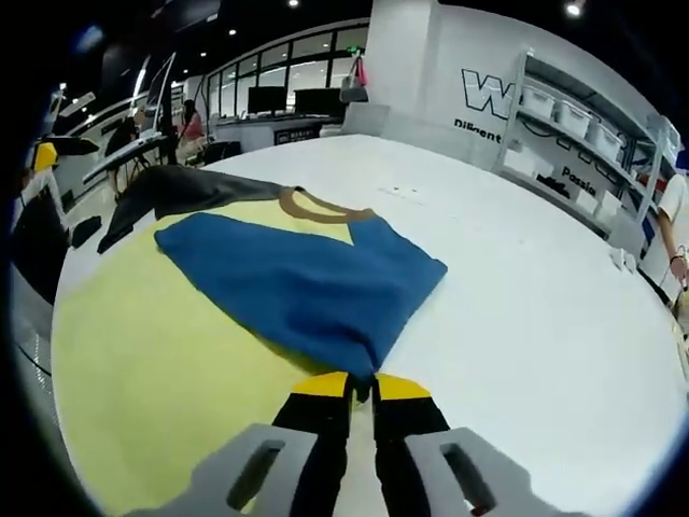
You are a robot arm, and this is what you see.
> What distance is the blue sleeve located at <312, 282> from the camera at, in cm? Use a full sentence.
From the lens, the blue sleeve located at <312, 282> is about 16.1 cm away.
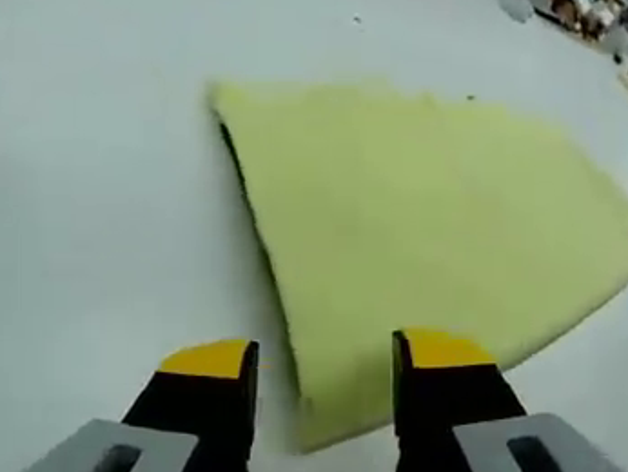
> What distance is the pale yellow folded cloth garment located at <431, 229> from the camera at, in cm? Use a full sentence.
From the lens, the pale yellow folded cloth garment located at <431, 229> is about 20.4 cm away.
